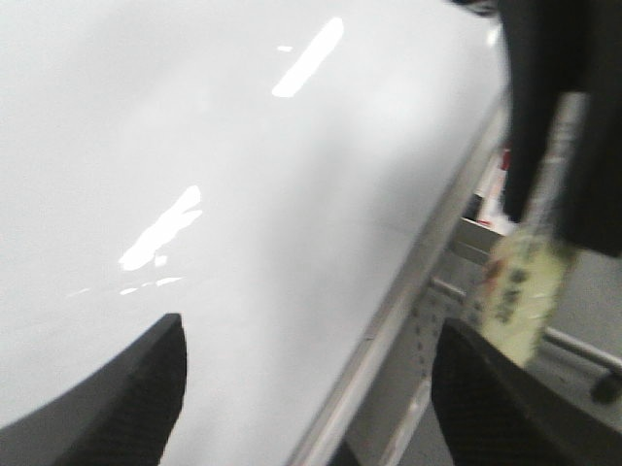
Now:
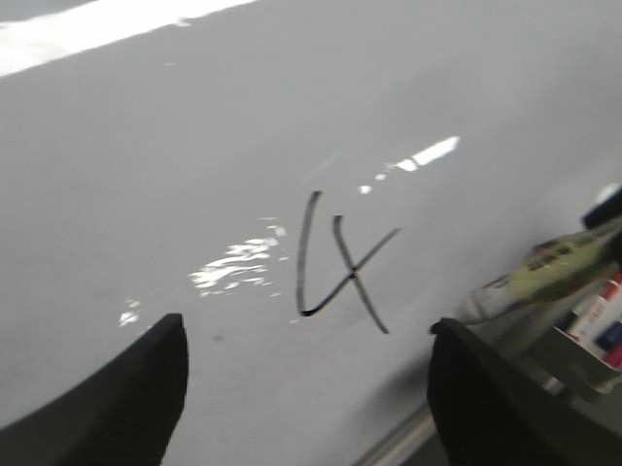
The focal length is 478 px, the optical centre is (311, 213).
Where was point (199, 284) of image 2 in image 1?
out of view
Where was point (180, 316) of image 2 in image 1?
on the gripper
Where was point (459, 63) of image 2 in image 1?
out of view
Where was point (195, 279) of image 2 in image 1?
out of view
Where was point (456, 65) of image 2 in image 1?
out of view
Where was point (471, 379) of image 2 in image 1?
on the gripper
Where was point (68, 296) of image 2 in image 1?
out of view
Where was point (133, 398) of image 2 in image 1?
on the gripper
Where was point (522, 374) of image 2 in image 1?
on the gripper
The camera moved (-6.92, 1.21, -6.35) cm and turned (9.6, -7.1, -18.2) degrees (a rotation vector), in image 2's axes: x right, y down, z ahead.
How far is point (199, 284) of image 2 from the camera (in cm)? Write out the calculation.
Match in image 1: out of view, so can't triangulate
Depth by eye ≈ 22.7 cm
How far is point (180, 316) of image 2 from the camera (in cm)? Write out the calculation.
Match in image 1: it moves with the camera, so can't triangulate
Depth by eye ≈ 11.0 cm
